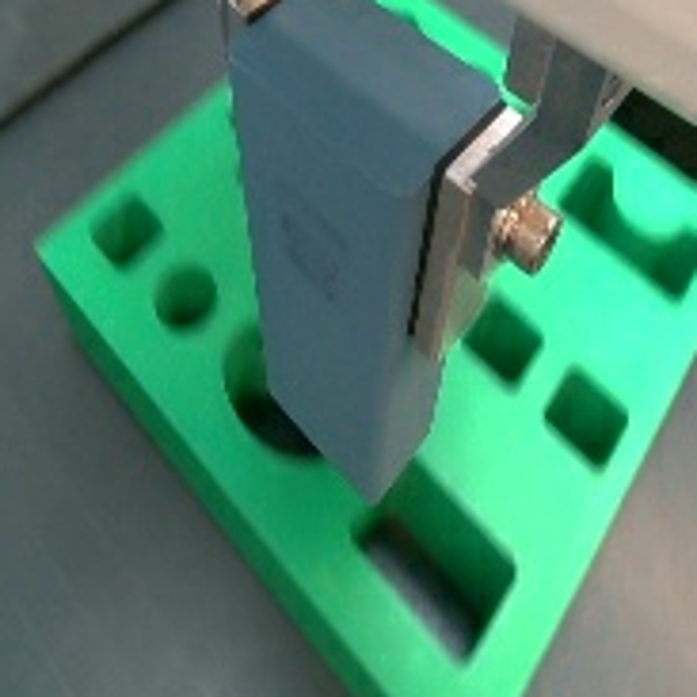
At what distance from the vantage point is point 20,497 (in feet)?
0.84

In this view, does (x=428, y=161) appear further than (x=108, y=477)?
No

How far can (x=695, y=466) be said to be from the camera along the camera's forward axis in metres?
0.29

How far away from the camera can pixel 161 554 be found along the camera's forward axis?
0.824ft

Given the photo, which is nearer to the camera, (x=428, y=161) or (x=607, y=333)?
(x=428, y=161)

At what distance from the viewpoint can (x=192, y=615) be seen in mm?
242

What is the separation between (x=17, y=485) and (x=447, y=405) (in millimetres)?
191

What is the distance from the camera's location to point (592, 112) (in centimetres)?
9.4

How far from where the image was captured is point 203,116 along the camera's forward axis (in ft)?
0.96

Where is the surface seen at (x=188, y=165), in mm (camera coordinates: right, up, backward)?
(-76, 65, -278)

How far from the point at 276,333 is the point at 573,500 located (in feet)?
0.40

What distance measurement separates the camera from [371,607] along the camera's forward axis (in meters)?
0.20

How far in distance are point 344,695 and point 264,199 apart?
0.524 feet

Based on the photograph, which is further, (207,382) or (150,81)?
(150,81)

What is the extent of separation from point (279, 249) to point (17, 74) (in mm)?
290

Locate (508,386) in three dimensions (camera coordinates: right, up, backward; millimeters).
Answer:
(74, -13, -283)

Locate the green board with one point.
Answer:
(127, 264)

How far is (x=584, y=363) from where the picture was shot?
24.8 cm
